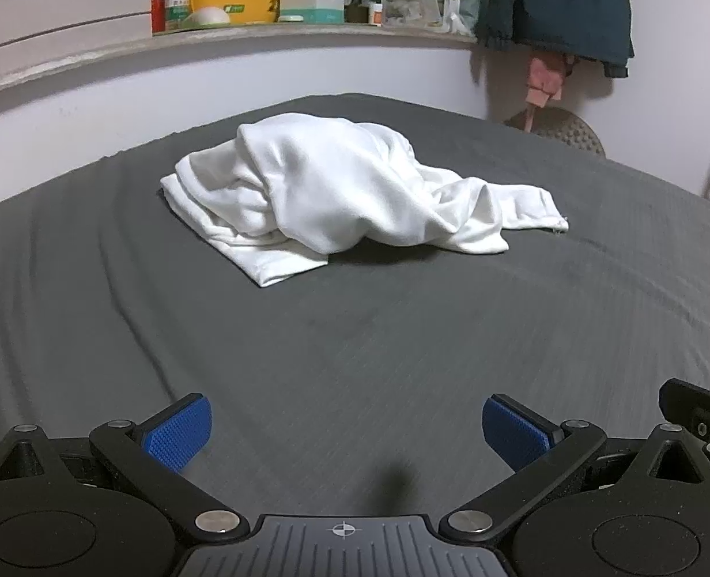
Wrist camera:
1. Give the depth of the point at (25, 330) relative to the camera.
25.9 cm
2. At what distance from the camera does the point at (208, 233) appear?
36.9 cm
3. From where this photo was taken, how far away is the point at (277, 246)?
36.4 cm
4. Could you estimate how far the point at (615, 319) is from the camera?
31.3 cm
